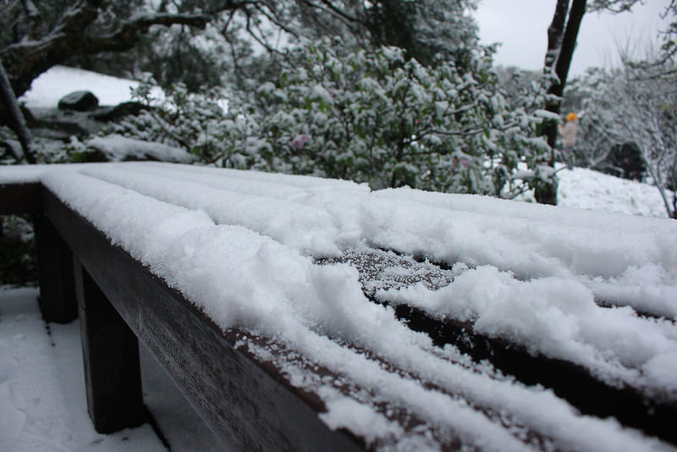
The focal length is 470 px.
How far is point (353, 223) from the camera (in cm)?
110.2
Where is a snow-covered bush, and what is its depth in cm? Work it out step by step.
Pixel: (359, 124)
Endpoints: (112, 128), (545, 145)
Size in pixels = √((545 − 112)² + (145 − 128)²) = 433 px
Real size ≈ 260.0 cm
Depth = focal length × real size ÷ size in pixels = 470 × 260.0 ÷ 433 = 282.2 cm
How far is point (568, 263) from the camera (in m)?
0.906
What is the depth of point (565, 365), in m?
0.750
